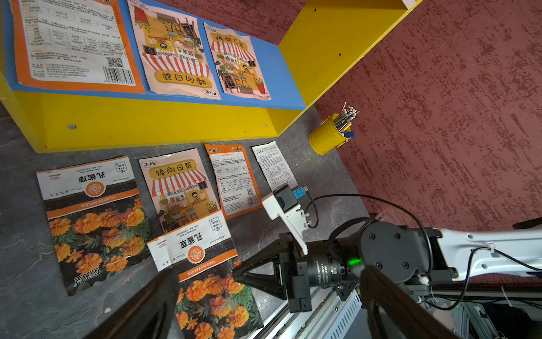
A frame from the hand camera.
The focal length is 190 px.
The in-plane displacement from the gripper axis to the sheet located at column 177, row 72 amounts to 5.8 inches left and 3.1 inches up.
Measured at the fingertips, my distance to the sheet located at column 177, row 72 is 12.7 inches.
